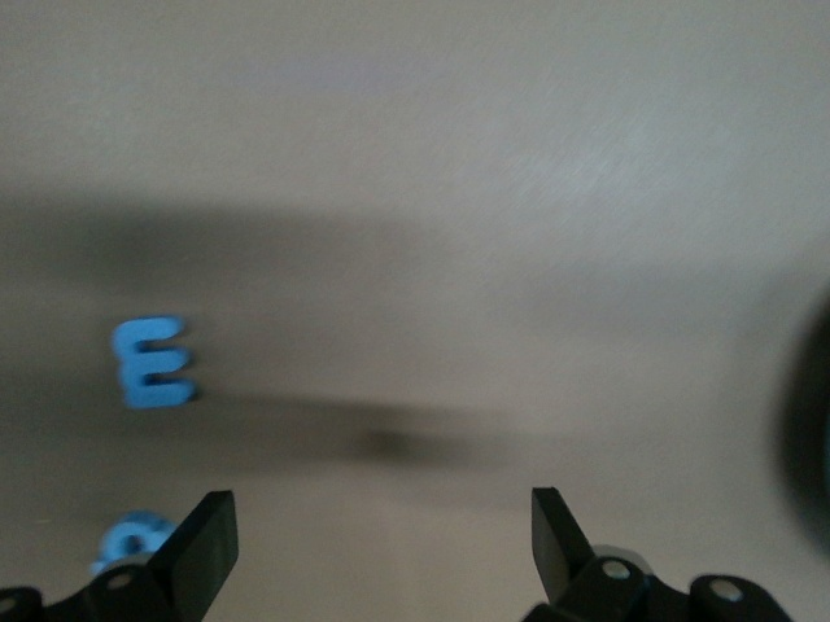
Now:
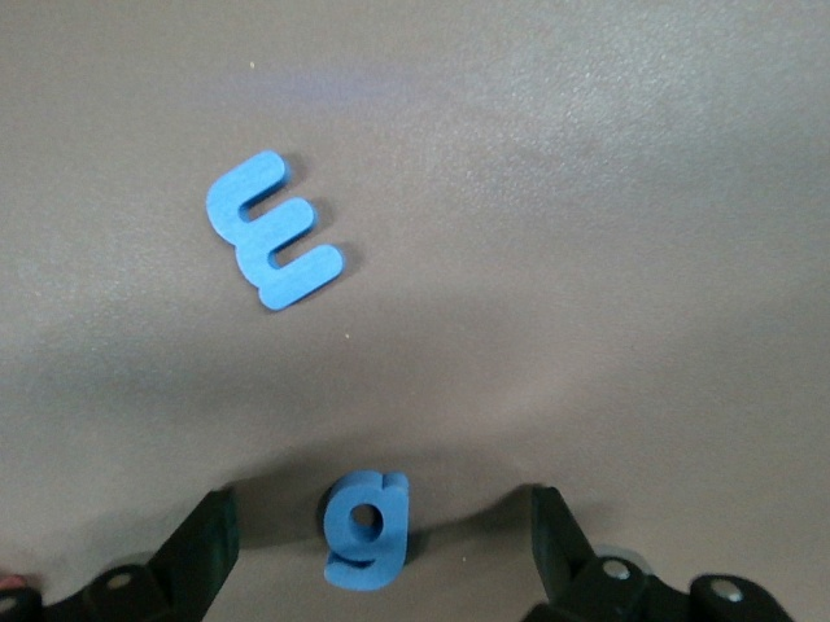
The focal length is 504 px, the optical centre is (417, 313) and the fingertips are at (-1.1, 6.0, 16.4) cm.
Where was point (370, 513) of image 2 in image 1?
[135, 543]
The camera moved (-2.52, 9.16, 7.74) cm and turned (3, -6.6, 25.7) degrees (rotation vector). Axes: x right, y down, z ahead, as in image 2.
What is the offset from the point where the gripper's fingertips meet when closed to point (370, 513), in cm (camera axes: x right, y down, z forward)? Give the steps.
Match in image 1: (135, 543)
Lens distortion: small
With the camera's turn undone = (135, 543) rotated by (-3, 6.6, -25.7) degrees = (326, 651)
Disparity in y = 651 − 513 = 138 px
Pixels from centre = 651 − 313 = 338 px
Depth = (focal length × move down − pixels from centre × move ahead) / disparity = (504 × 9.16 − 338 × 7.74) / 138 = (4616.64 − 2616.12) / 138 = 2000.52 / 138 = 14.5 cm
Right of the camera = (x − centre x) × depth / focal length = (370 − 417) × 14.5 / 504 = -1.4 cm
Down from the camera = (y − centre y) × depth / focal length = (513 − 313) × 14.5 / 504 = 5.8 cm
From the fingertips = (right, down, depth) − fingertips = (-1.4, 5.8, 14.5) − (-1.1, 6.0, 16.4) = (-0.3, -0.2, -1.9) cm
Between the fingers? yes
